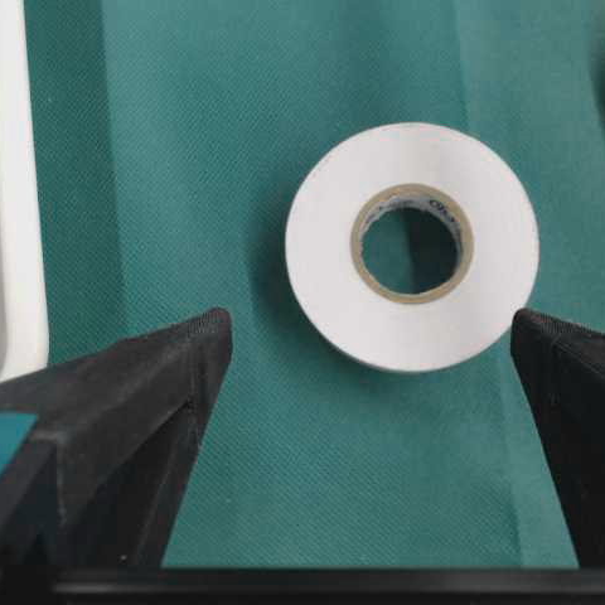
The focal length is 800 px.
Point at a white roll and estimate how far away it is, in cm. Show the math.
Pixel: (432, 169)
Edge pixels: (286, 247), (537, 247)
Size in the image = 537 - 286 = 251 px
Real size ≈ 7.5 cm
Depth = focal length * real size / size in the image = 800 * 7.5 / 251 = 23.9 cm
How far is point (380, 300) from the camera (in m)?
0.238
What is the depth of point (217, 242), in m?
0.257
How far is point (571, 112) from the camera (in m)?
0.265
